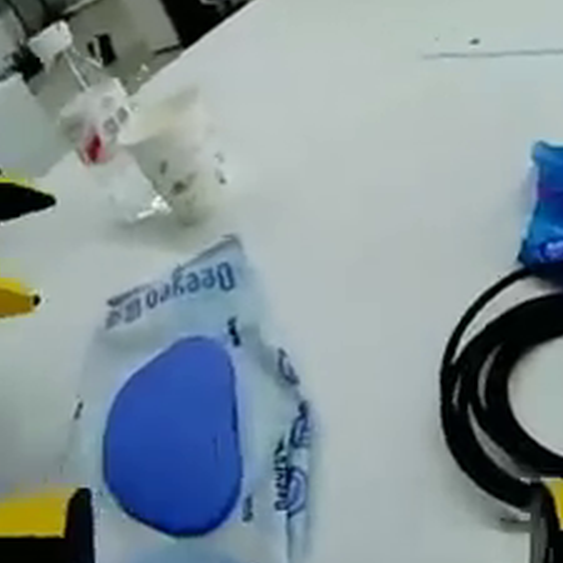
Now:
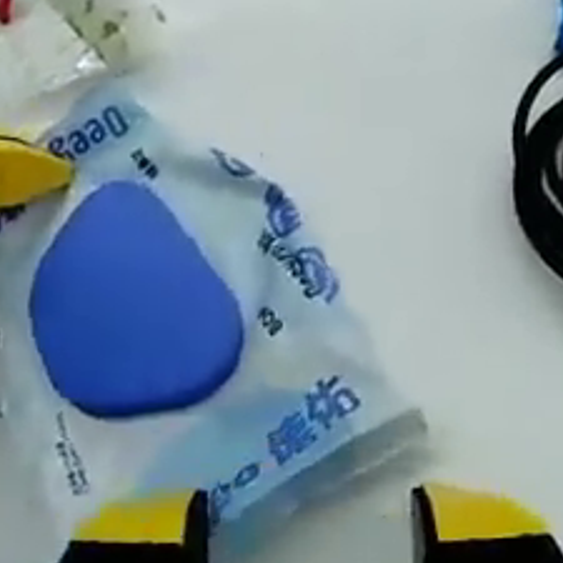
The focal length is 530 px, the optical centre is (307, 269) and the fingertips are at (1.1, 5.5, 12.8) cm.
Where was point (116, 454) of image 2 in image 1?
[123, 545]
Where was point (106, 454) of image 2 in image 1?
[117, 543]
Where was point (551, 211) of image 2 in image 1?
[465, 421]
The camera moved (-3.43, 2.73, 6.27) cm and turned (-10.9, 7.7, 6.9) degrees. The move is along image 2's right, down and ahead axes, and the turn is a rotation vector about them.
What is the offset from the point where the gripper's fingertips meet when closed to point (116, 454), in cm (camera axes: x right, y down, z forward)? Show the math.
Same point in image 1: (123, 545)
Lens distortion: too large to triangulate
Depth: about 14.6 cm
Right of the camera: about -5.8 cm
Down from the camera: about 5.6 cm
Offset = (right, down, depth) - fingertips = (-5.8, 5.6, 14.6) - (1.1, 5.5, 12.8) = (-6.9, 0.1, 1.8) cm
Would closing now pinch that exact spot? no
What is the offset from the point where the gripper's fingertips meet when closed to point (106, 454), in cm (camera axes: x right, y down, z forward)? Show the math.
Same point in image 1: (117, 543)
Lens distortion: too large to triangulate
Depth: about 14.7 cm
Right of the camera: about -6.2 cm
Down from the camera: about 5.7 cm
Offset = (right, down, depth) - fingertips = (-6.2, 5.7, 14.7) - (1.1, 5.5, 12.8) = (-7.3, 0.2, 1.9) cm
Would closing now pinch that exact spot? no
